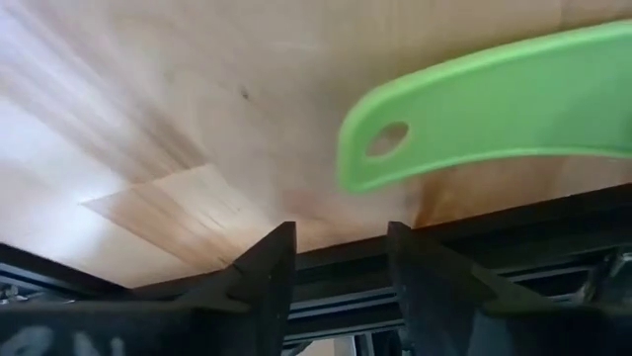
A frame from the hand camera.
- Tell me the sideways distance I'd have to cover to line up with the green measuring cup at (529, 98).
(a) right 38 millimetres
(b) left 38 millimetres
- (a)
